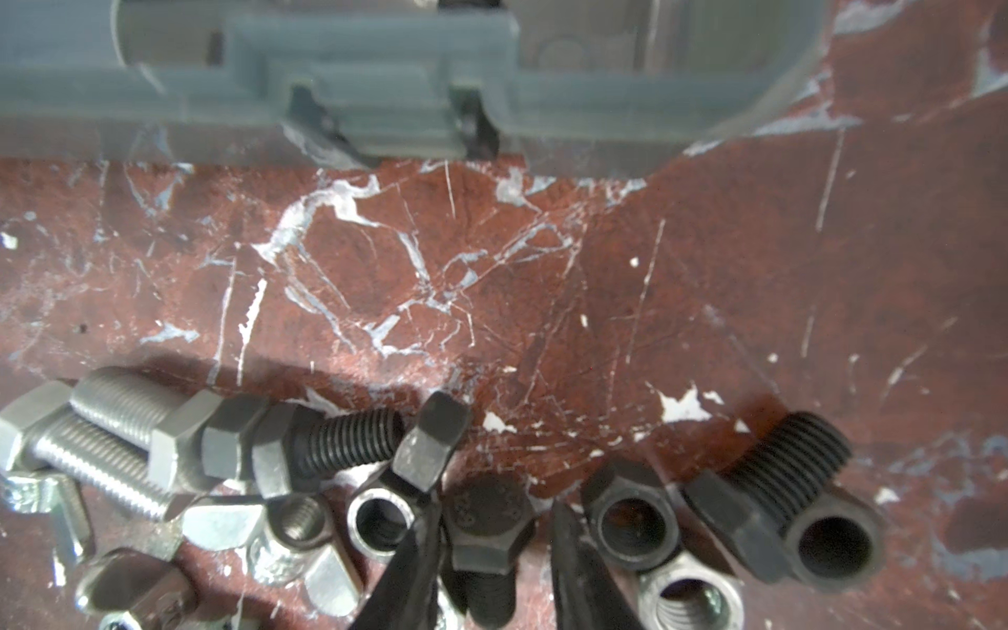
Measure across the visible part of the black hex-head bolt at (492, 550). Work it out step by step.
Actual size ≈ 1.9 cm
Opposite edges: (452, 559), (526, 544)
Apparent size = √((526 - 452)² + (559 - 544)²) = 76 px
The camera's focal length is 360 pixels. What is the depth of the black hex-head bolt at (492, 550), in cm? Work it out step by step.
Depth = focal length · actual size / apparent size = 360 · 1.9 / 76 = 9.0 cm
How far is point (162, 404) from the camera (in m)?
0.100
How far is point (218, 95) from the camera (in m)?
0.050
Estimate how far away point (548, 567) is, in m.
0.103
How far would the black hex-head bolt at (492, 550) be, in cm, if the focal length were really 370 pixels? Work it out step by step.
Depth = focal length · actual size / apparent size = 370 · 1.9 / 76 = 9.2 cm
